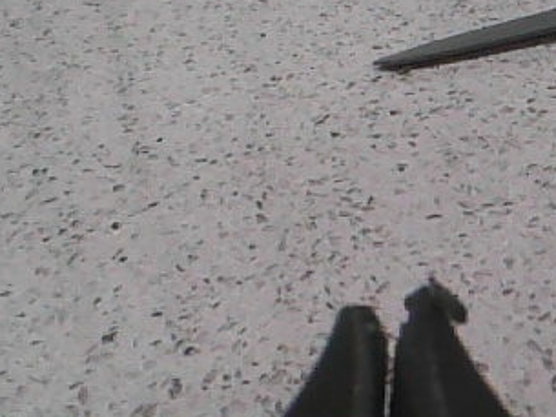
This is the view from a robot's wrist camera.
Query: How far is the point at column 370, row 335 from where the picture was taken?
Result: 10.3 cm
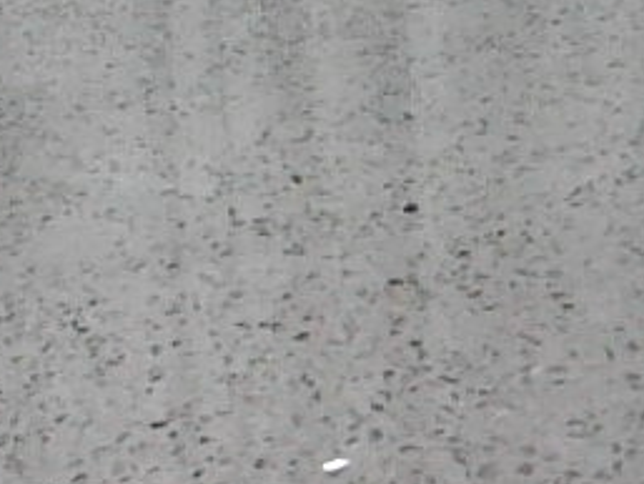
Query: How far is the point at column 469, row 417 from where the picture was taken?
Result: 19.5 cm
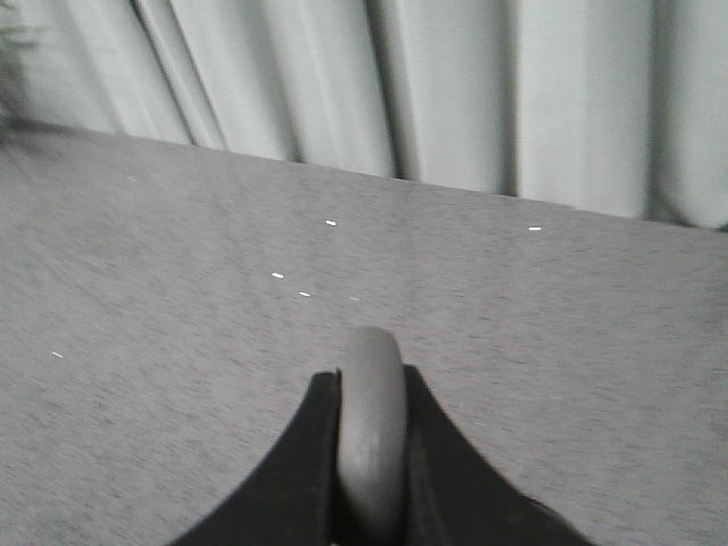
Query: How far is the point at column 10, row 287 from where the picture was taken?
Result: 65.8 cm
